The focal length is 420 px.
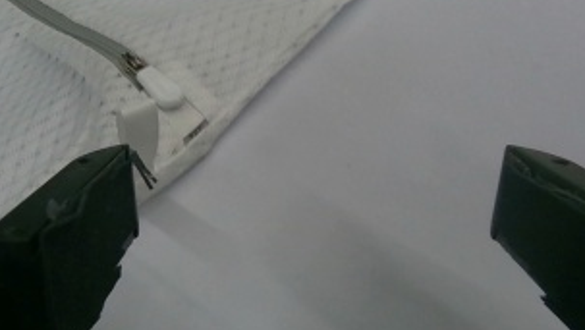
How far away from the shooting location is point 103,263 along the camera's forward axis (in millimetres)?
79

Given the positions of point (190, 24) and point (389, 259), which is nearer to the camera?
point (389, 259)

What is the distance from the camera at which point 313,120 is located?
161mm

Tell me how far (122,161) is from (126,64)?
0.287 feet

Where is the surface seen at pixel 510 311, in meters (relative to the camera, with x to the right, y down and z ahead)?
(0.065, 0.044, 0.130)

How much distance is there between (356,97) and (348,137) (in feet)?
0.06

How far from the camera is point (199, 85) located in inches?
6.40

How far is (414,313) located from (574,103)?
0.10 m

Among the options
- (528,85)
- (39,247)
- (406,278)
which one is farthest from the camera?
(528,85)

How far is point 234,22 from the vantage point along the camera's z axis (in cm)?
17.8

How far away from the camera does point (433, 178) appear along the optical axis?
0.490ft

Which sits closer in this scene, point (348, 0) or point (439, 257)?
point (439, 257)

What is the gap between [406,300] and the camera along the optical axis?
13.2 centimetres

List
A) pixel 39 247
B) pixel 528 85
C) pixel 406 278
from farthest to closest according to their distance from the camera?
pixel 528 85 > pixel 406 278 > pixel 39 247

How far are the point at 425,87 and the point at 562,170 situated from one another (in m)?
0.09

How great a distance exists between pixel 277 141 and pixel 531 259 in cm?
9.5

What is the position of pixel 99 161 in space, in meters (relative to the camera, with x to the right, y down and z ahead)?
(-0.039, -0.001, 0.084)

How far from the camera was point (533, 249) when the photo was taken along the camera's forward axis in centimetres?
8.2

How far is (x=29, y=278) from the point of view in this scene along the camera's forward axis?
6.2 centimetres

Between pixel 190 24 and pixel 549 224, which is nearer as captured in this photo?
pixel 549 224

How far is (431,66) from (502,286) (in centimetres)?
8.6

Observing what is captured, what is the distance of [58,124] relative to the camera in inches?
6.32

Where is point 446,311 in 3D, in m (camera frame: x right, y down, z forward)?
(0.046, 0.044, 0.131)
